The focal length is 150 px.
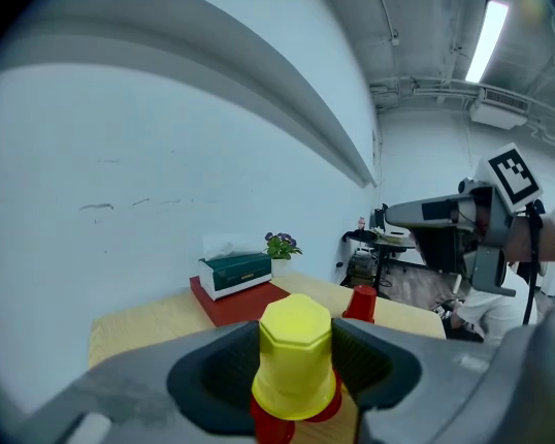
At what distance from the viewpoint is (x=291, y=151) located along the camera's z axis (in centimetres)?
74.4

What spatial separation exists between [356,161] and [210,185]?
4.884 feet

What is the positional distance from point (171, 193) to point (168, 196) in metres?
0.01

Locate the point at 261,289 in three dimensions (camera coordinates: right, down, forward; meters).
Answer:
(-0.040, 0.162, 0.351)

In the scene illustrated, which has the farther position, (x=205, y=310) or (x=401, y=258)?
(x=401, y=258)

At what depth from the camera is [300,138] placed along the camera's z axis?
79.8cm

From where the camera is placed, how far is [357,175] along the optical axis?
186.2 centimetres

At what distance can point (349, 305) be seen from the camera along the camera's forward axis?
28.3 cm

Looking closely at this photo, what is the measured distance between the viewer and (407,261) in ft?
7.75

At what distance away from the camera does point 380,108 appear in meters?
2.43

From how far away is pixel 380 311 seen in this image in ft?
0.96

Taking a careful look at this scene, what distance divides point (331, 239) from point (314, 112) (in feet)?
3.11

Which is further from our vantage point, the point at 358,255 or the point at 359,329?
the point at 358,255

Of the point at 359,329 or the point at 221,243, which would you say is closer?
the point at 359,329

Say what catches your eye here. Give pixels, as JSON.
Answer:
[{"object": "red cups", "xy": [274, 430]}]

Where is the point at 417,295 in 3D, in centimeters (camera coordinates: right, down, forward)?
(184.4, 93.0, 144.0)

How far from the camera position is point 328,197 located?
114.1 centimetres

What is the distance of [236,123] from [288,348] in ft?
2.00
